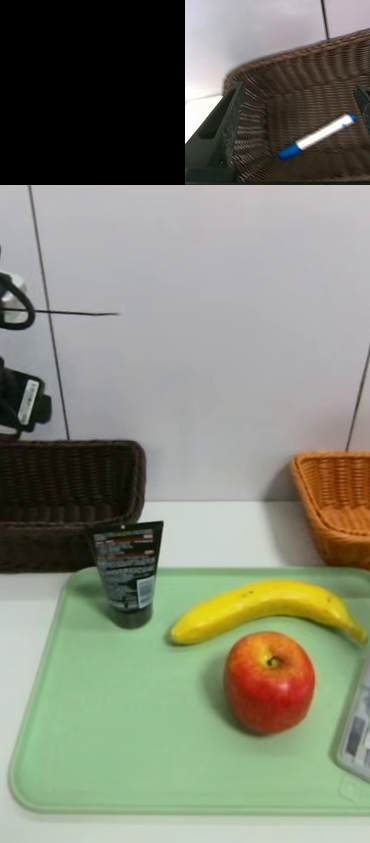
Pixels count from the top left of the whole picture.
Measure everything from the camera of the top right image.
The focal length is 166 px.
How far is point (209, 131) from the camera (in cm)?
8.1
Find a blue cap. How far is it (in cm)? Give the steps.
Position in the image: (290, 151)
Edge pixels: (279, 157), (298, 147)
Size in pixels = sqrt((298 - 279)^2 + (157 - 147)^2) = 21 px
Actual size ≈ 4.0 cm
Distance from the camera = focal length * actual size / size in pixels = 166 * 4.0 / 21 = 31.6 cm
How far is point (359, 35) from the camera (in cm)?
23.9
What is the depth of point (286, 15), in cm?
21.5
